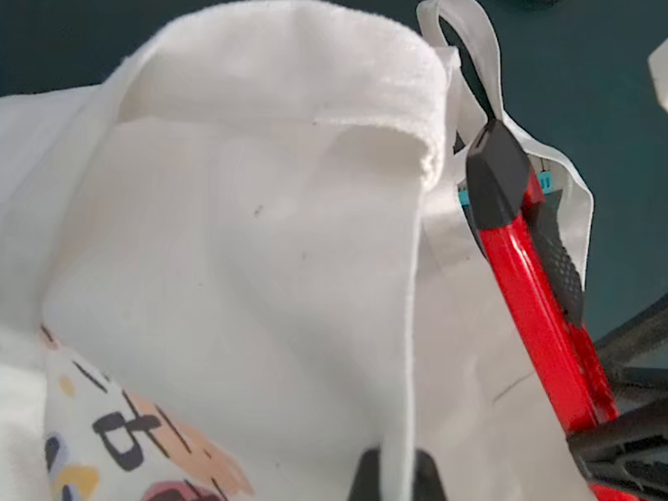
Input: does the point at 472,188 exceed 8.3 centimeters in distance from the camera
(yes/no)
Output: yes
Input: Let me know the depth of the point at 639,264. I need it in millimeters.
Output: ~405 millimeters
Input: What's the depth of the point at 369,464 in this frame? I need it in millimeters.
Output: ~92 millimeters
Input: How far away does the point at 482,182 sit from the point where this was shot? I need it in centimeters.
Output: ~15.7 centimeters
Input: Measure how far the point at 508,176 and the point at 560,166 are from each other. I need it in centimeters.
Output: ~22.6 centimeters
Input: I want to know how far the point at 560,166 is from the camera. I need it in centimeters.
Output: ~35.6 centimeters
